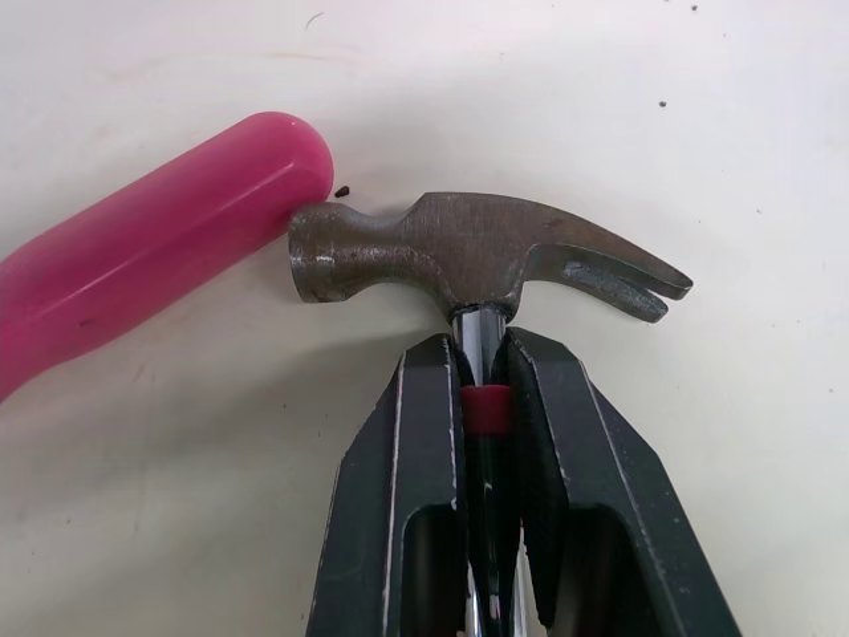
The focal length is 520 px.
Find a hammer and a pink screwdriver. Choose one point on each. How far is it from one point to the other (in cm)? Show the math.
Hammer: at (464, 246), depth ≈ 9.9 cm
Pink screwdriver: at (128, 255), depth ≈ 9.5 cm
Difference across the image ≈ 6.2 cm
Depth difference = 9.9 − 9.5 = 0.4 cm
Straight-line distance = √(difference across the image² + depth difference²) = √(6.2² + 0.4²) = 6.2 cm
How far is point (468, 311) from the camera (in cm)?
9.5
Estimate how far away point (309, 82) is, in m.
0.132
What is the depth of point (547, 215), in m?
0.103
